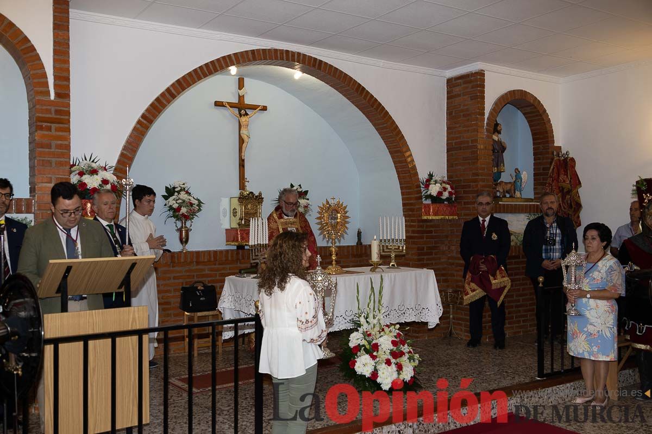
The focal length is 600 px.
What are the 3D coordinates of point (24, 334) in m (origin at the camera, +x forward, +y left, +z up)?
(3.06, 1.54, -0.60)

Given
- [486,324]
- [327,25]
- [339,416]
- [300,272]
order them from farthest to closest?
1. [486,324]
2. [327,25]
3. [339,416]
4. [300,272]

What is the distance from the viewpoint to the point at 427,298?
730 cm

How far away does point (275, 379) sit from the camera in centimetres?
400

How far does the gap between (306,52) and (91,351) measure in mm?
5165

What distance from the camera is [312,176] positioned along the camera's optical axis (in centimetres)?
1021

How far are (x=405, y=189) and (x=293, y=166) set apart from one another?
2064 millimetres

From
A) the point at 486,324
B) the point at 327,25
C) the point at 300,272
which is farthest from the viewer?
the point at 486,324

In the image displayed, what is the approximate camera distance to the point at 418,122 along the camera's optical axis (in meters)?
8.98

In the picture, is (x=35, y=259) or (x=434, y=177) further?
(x=434, y=177)

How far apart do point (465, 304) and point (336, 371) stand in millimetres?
2224

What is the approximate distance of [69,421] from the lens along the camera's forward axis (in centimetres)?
391

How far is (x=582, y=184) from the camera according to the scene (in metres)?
9.56

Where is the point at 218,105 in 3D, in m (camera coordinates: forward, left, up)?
(9.16, 1.64, 1.70)

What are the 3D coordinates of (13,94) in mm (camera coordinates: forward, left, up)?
(7215, 3762, 1481)

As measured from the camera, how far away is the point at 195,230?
9.05 meters

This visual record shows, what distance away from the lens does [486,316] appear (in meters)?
8.73

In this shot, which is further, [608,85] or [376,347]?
[608,85]

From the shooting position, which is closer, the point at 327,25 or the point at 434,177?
the point at 327,25

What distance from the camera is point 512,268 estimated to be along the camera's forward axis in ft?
29.9

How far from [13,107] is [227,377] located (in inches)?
165

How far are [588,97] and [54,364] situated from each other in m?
8.85

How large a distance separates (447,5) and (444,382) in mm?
3914
